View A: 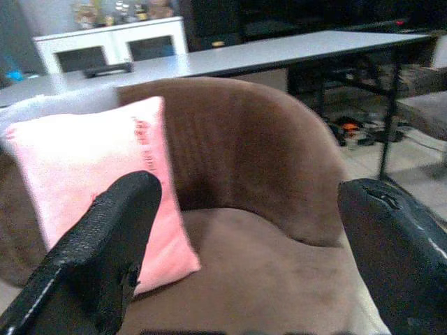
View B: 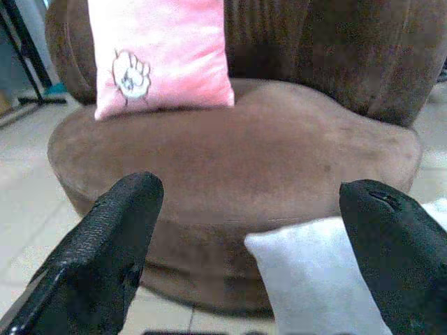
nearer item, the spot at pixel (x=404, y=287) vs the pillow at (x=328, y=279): The spot at pixel (x=404, y=287)
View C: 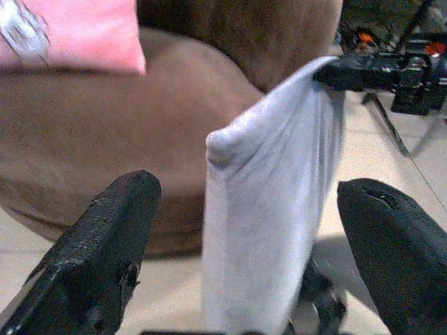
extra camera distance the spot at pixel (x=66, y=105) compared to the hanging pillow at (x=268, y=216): 0.151 m
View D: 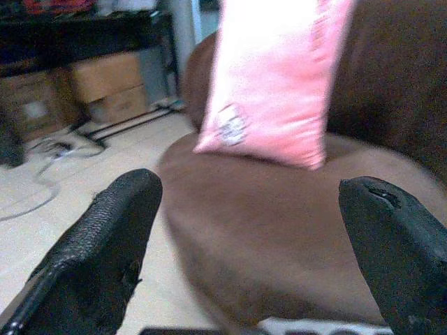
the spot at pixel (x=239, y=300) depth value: 0.503 m
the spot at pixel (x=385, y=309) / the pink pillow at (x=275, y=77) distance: 0.524 m
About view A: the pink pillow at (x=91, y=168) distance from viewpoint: 0.504 m
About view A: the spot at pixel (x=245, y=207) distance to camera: 0.821 m
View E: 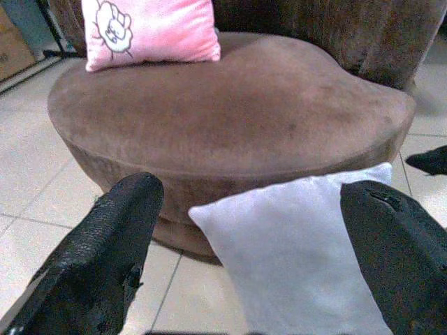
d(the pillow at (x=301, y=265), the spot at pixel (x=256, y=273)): 0.061 m
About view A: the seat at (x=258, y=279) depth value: 0.591 m
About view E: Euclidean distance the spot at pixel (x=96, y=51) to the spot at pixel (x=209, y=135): 0.323 m
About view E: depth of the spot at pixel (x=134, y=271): 0.072 m
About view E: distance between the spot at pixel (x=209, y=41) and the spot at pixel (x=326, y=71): 0.229 m
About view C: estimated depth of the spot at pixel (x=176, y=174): 0.457 m
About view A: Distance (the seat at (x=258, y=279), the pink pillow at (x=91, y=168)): 0.396 m
